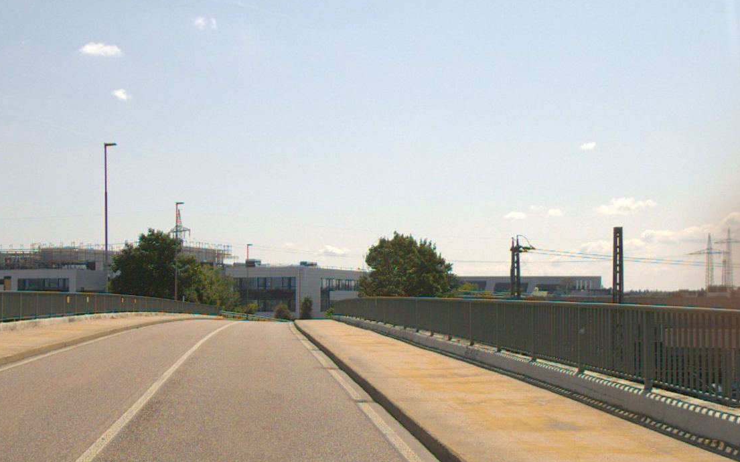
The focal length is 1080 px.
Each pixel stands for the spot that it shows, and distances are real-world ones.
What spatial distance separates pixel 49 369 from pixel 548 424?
10667 millimetres

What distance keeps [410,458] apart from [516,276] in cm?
6407

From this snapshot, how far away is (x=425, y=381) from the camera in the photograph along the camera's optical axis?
15.9m

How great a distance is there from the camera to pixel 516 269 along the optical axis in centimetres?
7339

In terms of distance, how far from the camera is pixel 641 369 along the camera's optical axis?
12722 millimetres

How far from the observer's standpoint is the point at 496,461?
8.70m

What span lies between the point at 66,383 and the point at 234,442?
6506 mm

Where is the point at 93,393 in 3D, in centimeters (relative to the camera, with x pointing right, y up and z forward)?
(-383, -214, 1470)

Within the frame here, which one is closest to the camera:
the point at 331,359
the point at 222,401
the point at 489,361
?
the point at 222,401

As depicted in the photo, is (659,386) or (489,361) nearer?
(659,386)

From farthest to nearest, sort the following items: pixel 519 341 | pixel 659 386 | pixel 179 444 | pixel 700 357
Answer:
pixel 519 341 → pixel 659 386 → pixel 700 357 → pixel 179 444

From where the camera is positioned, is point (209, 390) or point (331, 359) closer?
point (209, 390)

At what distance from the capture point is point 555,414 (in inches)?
469

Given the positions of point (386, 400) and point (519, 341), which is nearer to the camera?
point (386, 400)

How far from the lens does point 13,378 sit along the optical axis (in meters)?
16.8

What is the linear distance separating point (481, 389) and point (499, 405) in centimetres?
188

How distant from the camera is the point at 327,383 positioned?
56.2 ft

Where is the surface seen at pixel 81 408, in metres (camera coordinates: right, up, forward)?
(-3.53, -2.07, 12.99)

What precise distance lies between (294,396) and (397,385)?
59.0 inches

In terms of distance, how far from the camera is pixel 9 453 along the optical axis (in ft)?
30.8

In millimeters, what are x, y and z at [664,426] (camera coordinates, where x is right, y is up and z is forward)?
(2914, -1852, 10848)

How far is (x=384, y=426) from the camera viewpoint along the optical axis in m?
12.0

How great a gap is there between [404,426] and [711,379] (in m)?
3.23
